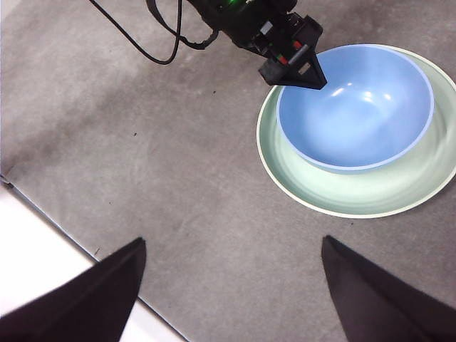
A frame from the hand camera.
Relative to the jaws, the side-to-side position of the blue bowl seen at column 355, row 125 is 13.0 centimeters right.
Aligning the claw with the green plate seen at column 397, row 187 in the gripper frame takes 15.6 centimeters right and 5.4 centimeters down.
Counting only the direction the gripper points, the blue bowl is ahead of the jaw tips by 23.6 centimeters.
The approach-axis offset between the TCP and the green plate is 17.6 centimeters.
